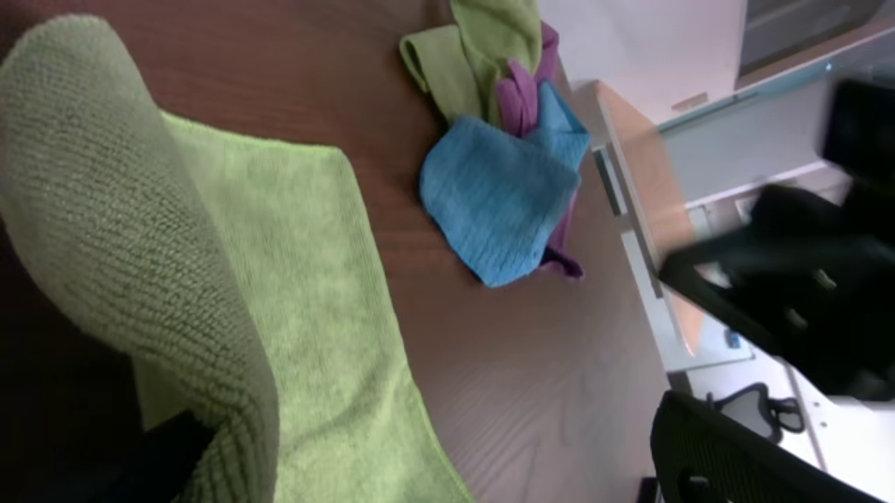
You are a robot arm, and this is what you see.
(1) Does the blue cloth @ (498, 179) lie on the left-hand or right-hand side of the gripper? Tell me briefly.
Solution: The blue cloth @ (498, 179)? right.
(2) In gripper-forward terms, how far away is the blue cloth @ (498, 179) from the tips? Tell me briefly.
Solution: Roughly 348 mm ahead of the tips.
